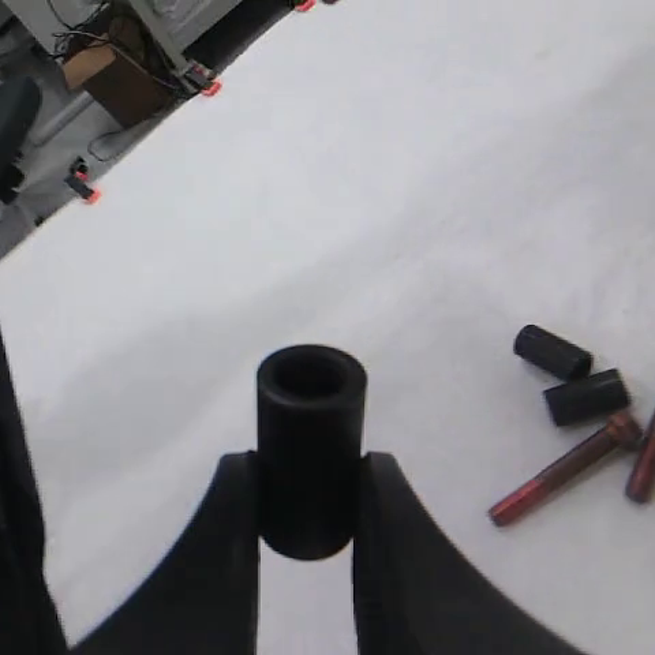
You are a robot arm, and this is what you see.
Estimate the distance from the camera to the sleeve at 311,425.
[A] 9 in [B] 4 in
B
